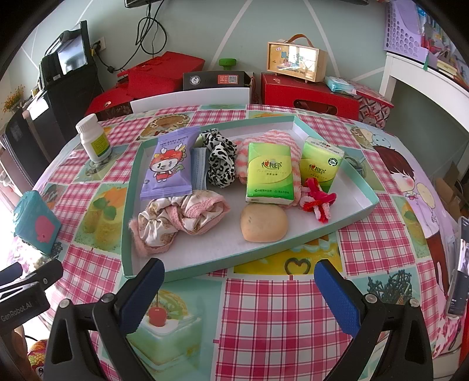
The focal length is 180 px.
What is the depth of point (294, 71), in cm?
48.5
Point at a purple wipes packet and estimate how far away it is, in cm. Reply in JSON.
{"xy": [168, 175], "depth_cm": 17.2}
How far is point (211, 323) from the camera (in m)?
0.134
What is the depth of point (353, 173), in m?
0.212
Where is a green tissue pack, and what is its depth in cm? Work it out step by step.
Position in the image: (269, 161)
Edges: (247, 172), (292, 174)
Size in pixels = √((292 - 247)² + (174 - 172)²) = 45 px
Real size ≈ 4.7 cm
Depth = focal length · real size / size in pixels = 180 · 4.7 / 45 = 18.8 cm
